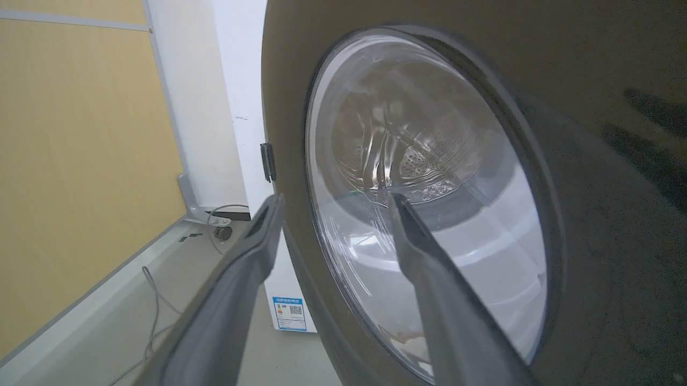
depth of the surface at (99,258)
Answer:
It's roughly 74.2 cm from the lens.
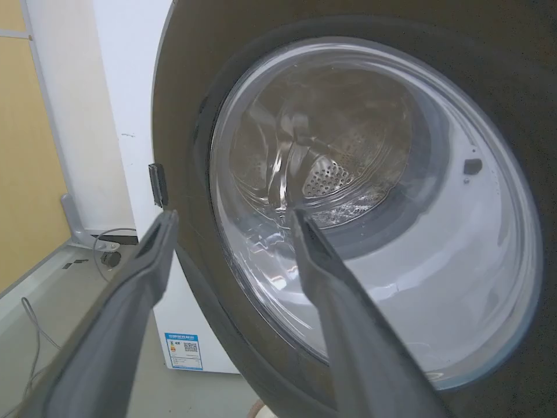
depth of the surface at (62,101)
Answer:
It's roughly 82.4 cm from the lens.
